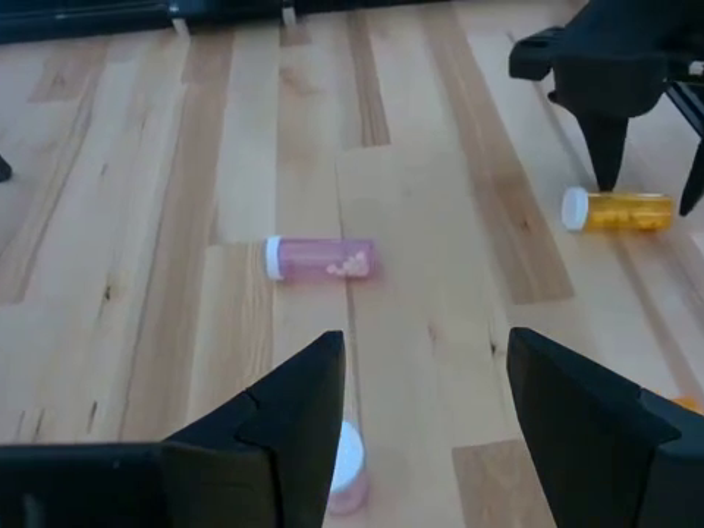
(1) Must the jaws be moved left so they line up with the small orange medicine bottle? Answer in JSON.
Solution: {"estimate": false}
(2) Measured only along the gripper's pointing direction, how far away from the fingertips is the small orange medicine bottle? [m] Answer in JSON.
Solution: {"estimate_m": 0.197}
